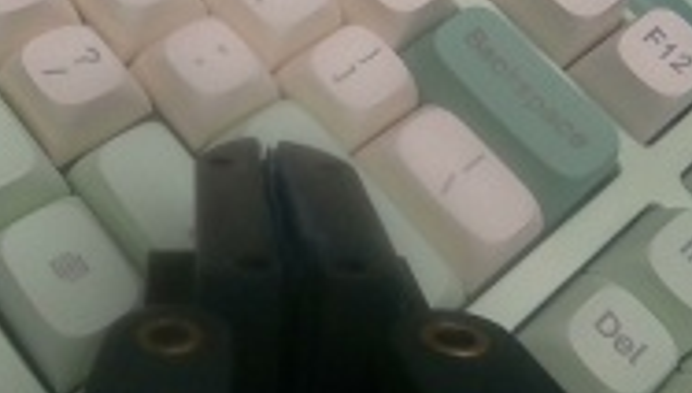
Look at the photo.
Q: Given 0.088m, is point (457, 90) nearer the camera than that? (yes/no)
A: no
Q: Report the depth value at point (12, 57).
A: Somewhere near 0.113m.
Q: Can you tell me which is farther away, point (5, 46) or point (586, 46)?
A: That would be point (586, 46).
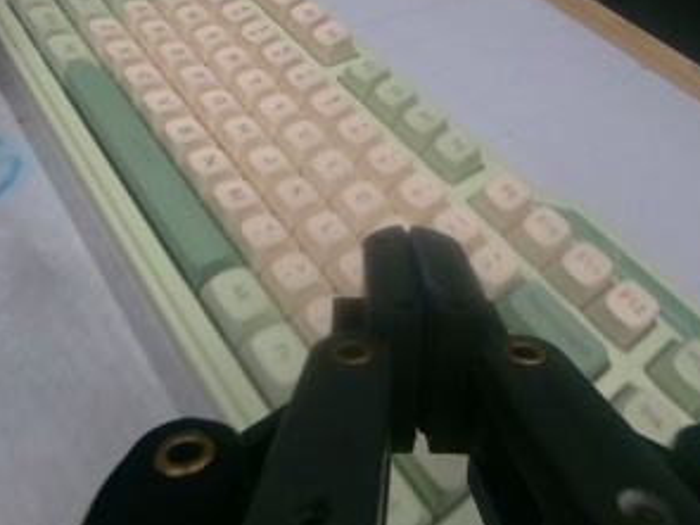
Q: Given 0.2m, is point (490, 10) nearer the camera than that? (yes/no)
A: no
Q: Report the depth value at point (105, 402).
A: Somewhere near 0.160m.
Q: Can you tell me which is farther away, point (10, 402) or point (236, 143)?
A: That would be point (236, 143).
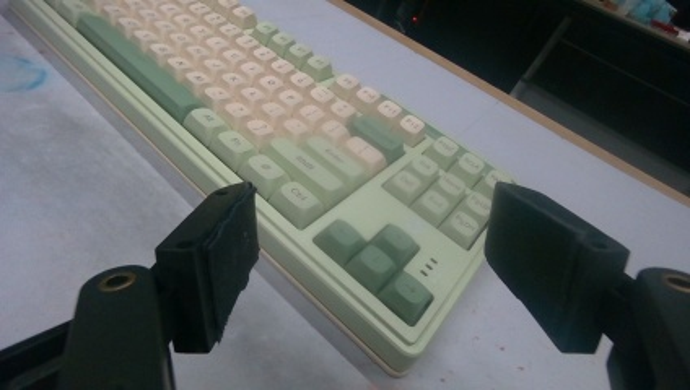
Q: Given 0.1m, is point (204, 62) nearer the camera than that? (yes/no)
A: no
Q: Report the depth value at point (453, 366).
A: Somewhere near 0.163m.
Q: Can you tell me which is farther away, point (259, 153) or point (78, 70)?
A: That would be point (78, 70).
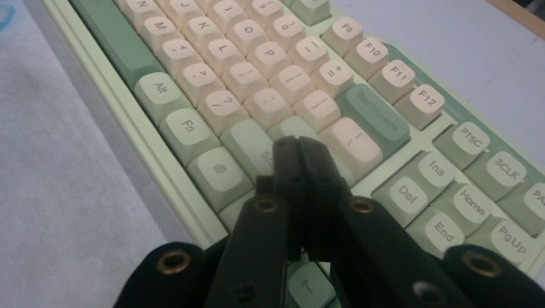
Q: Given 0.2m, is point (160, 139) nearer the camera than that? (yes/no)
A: yes
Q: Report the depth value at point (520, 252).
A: Somewhere near 0.110m.
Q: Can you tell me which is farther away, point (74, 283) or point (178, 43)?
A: That would be point (178, 43).
